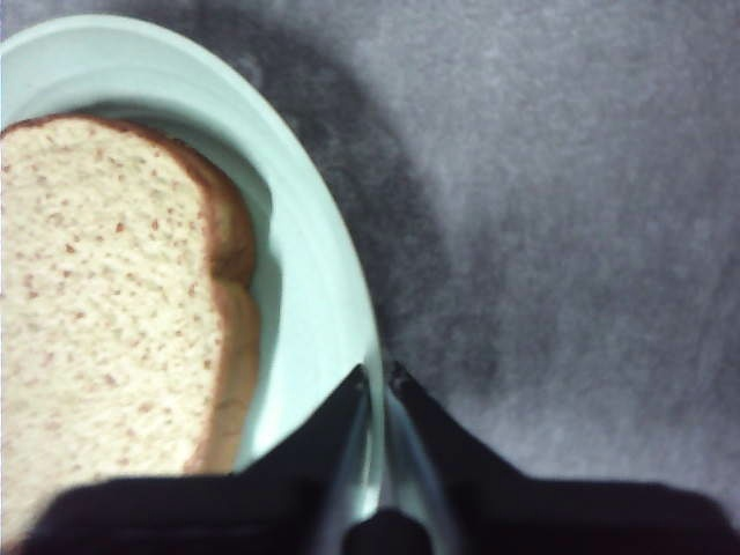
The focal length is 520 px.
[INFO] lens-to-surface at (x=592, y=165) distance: 118 mm
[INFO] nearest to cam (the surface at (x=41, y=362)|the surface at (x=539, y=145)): The surface at (x=539, y=145)
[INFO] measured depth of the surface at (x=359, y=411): 103 mm
